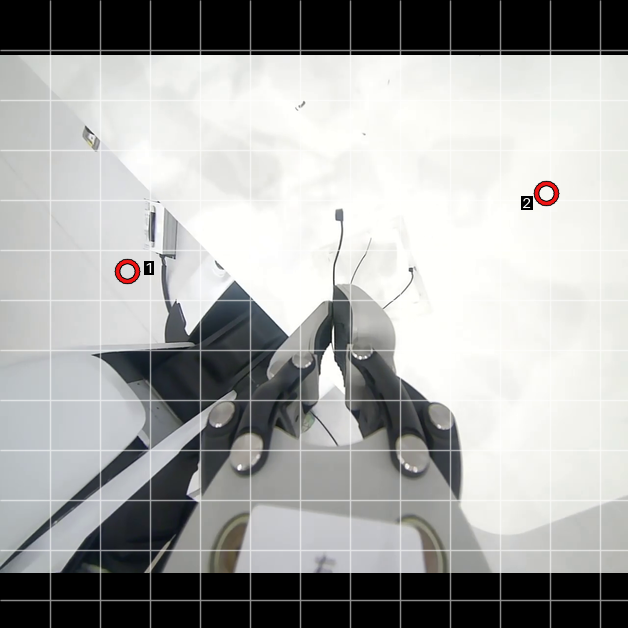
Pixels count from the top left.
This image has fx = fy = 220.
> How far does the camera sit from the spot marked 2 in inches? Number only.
7.5
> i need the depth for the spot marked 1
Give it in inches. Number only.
49.9
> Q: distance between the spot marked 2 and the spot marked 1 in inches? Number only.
68.8
